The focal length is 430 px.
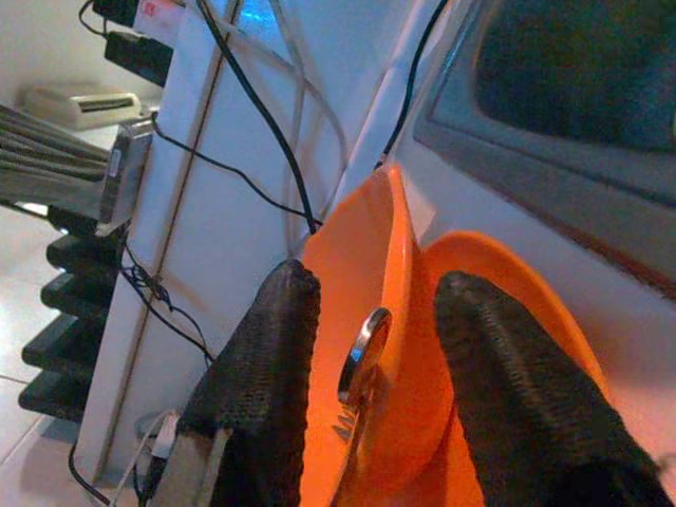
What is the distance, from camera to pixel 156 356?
57.5cm

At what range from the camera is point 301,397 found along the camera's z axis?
71 mm

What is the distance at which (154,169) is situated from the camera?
451 millimetres

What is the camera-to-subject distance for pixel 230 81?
0.435 m

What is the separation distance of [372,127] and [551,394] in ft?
1.414

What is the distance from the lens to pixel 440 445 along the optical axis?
6.45 inches

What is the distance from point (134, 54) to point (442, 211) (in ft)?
1.317

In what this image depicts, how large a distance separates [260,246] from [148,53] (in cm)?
24.8

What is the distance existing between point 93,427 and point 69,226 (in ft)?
0.969

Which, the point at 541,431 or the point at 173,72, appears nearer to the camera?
the point at 541,431

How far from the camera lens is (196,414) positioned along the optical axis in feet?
0.203

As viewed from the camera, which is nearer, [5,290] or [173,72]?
[173,72]

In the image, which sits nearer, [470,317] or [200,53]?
[470,317]

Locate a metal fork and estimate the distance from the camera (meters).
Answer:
[358,358], 0.106 meters

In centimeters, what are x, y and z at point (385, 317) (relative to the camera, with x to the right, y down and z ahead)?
(1.2, 1.7, 11.4)

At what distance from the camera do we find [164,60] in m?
0.469

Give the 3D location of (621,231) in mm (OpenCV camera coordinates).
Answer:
(88, -7, 133)

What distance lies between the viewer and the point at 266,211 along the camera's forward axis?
0.489 meters
